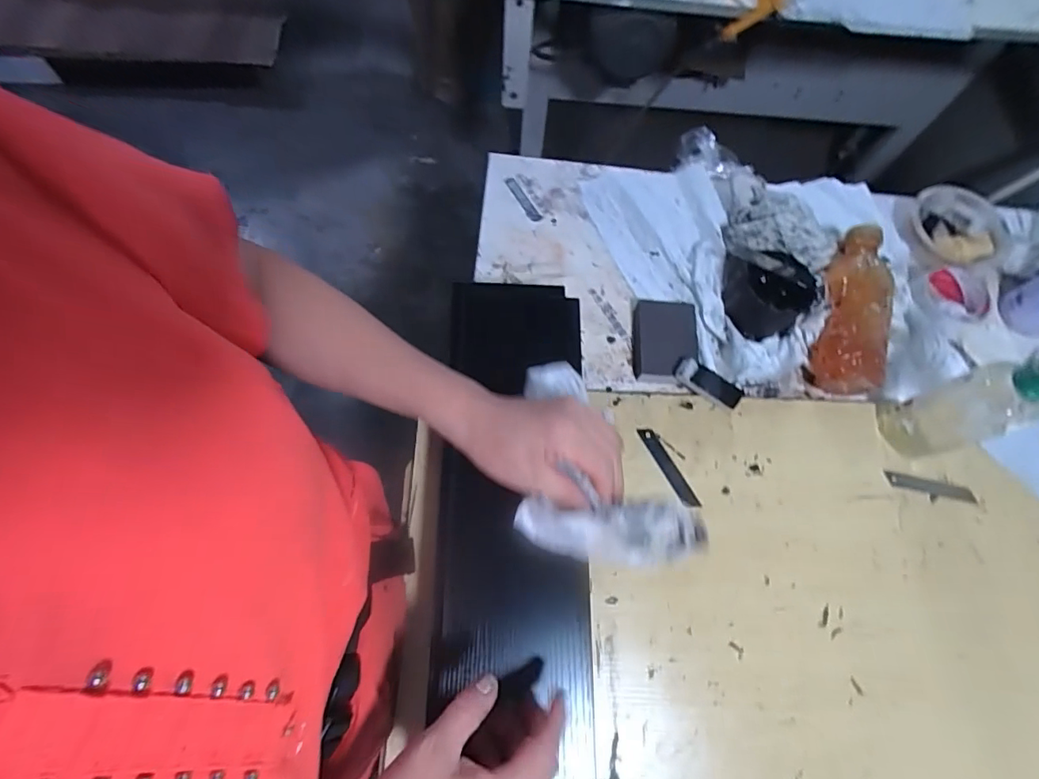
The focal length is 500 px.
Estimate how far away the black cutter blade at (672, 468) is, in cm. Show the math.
Edge pixels: (643, 428), (694, 507)
Real span ≈ 10.3 cm
Apparent span = √((694 - 643)² + (507 - 428)²) = 94 px
Distance = focal length · real span / apparent span = 500 · 10.3 / 94 = 54.8 cm
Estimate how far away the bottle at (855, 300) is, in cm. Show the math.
Edge pixels: (866, 224), (841, 396)
Real span ≈ 20.7 cm
Apparent span = √((866 - 841)² + (396 - 224)²) = 174 px
Distance = focal length · real span / apparent span = 500 · 20.7 / 174 = 59.5 cm
